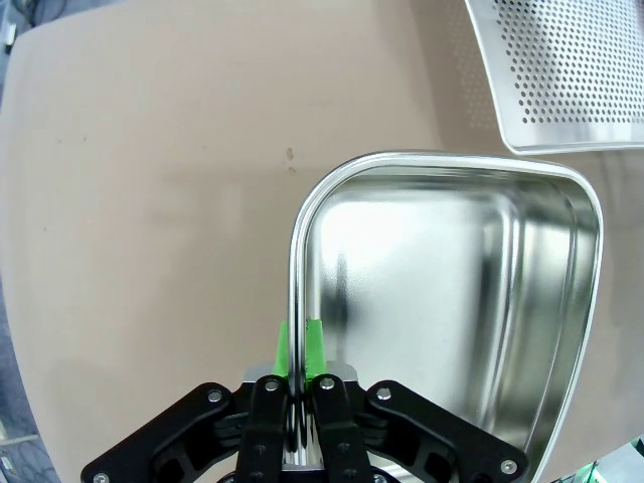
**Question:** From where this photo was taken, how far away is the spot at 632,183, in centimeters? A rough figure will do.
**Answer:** ~32 cm

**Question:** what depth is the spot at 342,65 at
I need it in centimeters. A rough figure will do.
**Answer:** ~29 cm

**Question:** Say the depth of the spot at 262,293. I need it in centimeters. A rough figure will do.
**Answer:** ~30 cm

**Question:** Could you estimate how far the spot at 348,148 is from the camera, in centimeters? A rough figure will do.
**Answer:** ~30 cm

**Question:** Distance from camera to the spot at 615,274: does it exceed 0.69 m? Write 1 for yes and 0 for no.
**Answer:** 0

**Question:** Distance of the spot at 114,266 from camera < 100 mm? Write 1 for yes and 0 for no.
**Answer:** 0

